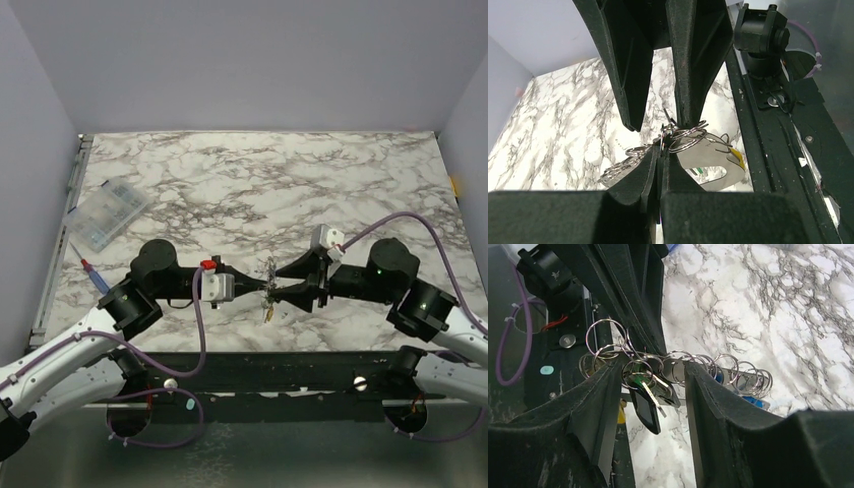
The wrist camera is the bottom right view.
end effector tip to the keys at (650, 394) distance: 2.0 cm
